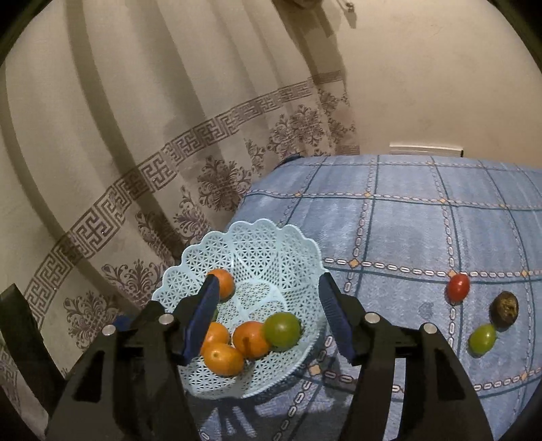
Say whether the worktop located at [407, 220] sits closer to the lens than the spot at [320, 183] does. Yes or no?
yes
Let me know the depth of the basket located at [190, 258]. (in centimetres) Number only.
27.2
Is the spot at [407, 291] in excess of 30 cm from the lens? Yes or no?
no
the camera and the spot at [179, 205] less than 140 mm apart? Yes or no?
no
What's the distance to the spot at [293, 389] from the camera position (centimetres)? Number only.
14.7
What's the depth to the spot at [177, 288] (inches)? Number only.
9.9
